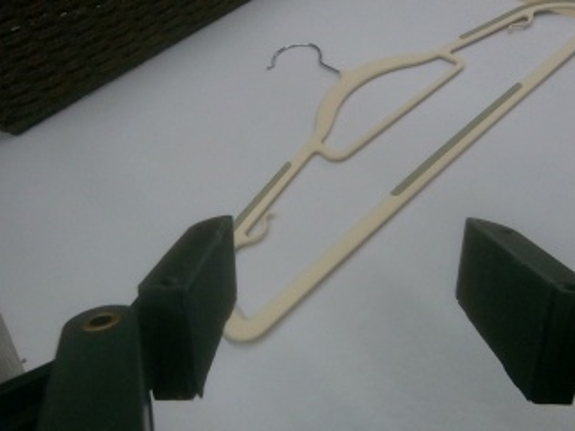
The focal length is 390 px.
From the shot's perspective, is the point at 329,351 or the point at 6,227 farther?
the point at 6,227

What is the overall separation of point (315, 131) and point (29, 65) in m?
0.26

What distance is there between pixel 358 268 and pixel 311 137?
0.12 metres

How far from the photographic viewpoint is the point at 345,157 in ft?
0.94

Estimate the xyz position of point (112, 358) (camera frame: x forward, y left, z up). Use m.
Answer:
(0.059, 0.026, -0.021)

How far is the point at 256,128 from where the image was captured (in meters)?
0.32

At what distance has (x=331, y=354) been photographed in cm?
20.7

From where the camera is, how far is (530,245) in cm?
8.1

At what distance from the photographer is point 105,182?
31.7 cm

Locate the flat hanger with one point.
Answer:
(399, 124)

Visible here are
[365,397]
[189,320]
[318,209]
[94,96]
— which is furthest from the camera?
[94,96]

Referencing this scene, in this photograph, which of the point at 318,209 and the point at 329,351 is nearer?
the point at 329,351

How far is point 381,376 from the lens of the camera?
0.20 m

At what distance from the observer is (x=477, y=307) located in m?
0.09

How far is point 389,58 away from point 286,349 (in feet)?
0.88

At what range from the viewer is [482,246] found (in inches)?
3.47

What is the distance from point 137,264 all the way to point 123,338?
0.701 feet

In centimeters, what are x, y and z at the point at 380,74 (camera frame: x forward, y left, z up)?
(33.5, -8.1, 12.3)
